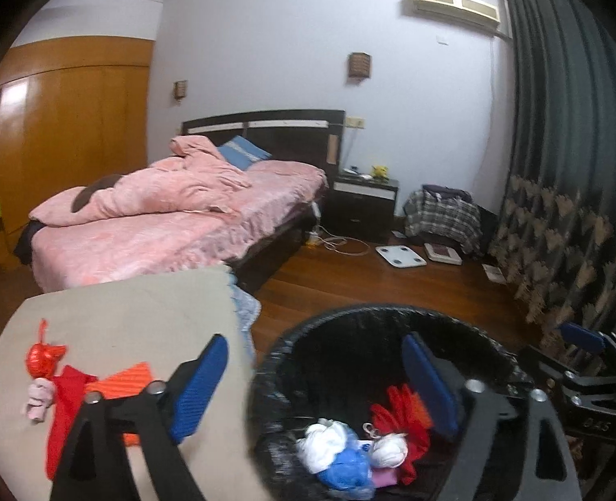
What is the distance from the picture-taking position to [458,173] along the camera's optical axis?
1.778 metres

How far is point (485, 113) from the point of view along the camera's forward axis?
4.883 ft

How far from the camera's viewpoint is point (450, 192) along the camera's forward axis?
5.627 feet

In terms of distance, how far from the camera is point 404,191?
2013mm

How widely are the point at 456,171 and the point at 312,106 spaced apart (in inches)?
54.84

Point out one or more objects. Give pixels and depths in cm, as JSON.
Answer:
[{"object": "bin", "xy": [273, 356], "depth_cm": 26.6}]

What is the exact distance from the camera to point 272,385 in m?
0.225

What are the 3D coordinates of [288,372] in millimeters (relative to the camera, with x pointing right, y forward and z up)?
(-23, 263, -140)

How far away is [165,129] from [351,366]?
3.507 metres

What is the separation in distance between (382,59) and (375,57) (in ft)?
0.203

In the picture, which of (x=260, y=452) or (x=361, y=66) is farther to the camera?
(x=361, y=66)

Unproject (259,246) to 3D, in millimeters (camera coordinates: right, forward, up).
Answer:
(-234, 1182, 21)

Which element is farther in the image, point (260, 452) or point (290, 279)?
point (290, 279)

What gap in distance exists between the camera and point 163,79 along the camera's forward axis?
234.9 cm

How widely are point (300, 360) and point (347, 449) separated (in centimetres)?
14.3

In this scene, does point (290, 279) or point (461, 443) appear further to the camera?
point (290, 279)

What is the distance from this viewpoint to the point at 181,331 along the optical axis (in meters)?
0.316

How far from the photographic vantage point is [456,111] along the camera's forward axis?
5.218 ft
